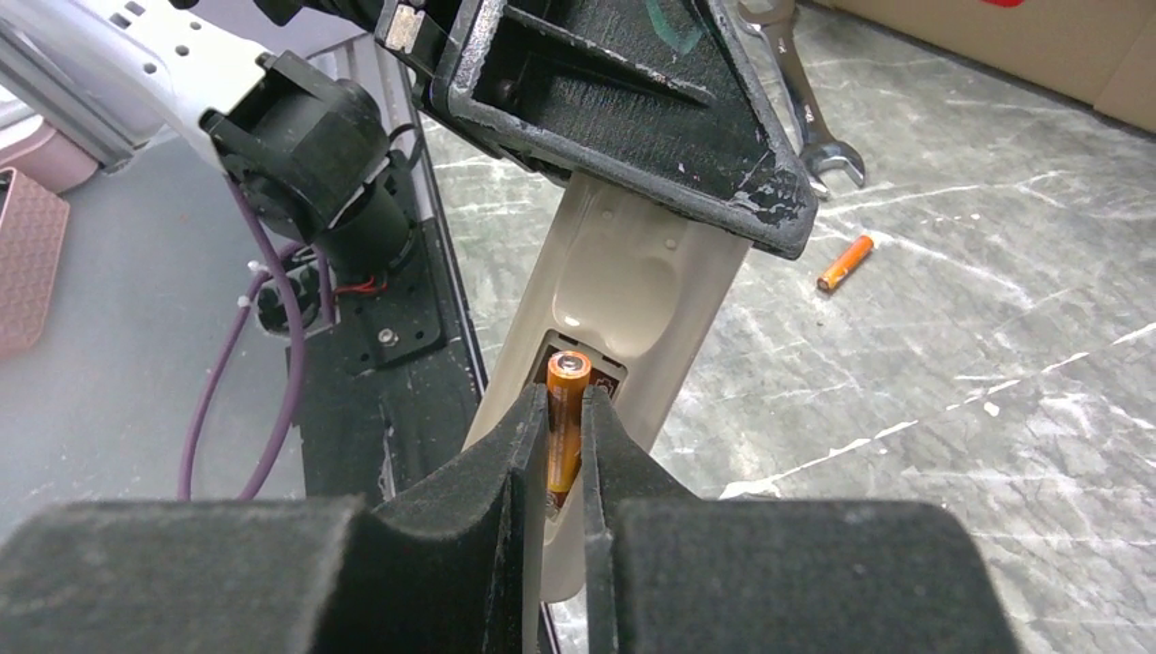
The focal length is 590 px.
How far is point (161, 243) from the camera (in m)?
0.508
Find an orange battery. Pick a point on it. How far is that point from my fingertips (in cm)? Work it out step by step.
Where the fingertips would meet: at (565, 398), depth ≈ 14.9 cm
Orange battery: at (860, 248), depth ≈ 36.1 cm
Ahead = object depth - fingertip depth = 36.1 - 14.9 = 21.2 cm
Right of the fingertips ≈ 17.2 cm
Down from the fingertips ≈ -6.5 cm
Distance = √(ahead² + right² + down²) = √(21.2² + 17.2² + (-6.5)²) = 28.1 cm
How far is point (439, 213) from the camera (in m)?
0.460
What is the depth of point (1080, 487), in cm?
28.3
